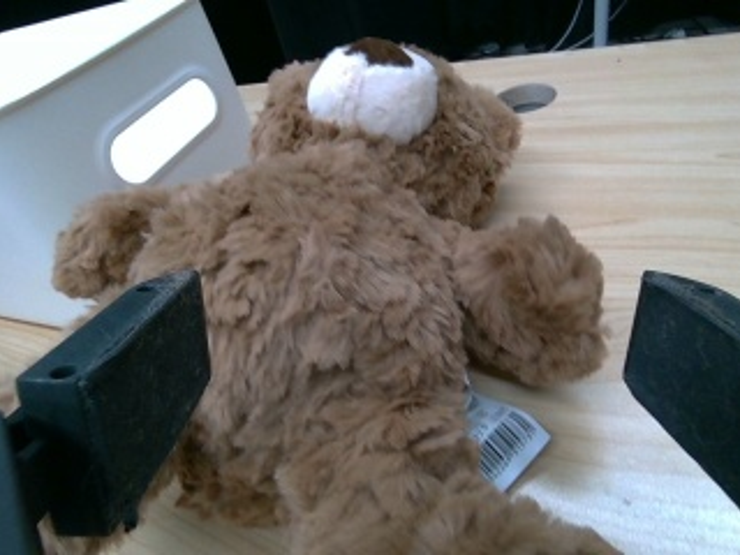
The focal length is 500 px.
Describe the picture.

A brown teddy bear lies on its back on a light wooden table between two dark gripper jaws, with a white container beside it.

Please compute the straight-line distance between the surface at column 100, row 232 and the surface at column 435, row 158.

~14.4 cm

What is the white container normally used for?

Storing things

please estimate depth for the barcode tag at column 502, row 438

~18.7 cm

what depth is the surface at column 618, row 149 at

~32.0 cm

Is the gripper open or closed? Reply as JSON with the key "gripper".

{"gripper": "open"}

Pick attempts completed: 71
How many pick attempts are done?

71 attempts

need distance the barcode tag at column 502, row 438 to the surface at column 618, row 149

~22.3 cm

